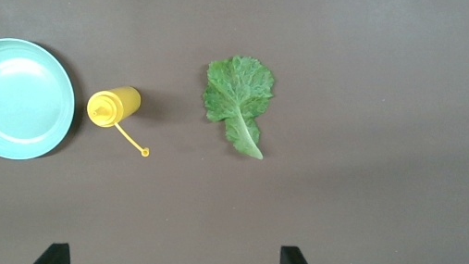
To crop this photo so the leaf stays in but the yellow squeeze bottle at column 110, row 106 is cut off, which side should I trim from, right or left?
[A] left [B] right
[A] left
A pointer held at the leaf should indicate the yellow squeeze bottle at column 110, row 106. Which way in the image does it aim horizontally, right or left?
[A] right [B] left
[B] left
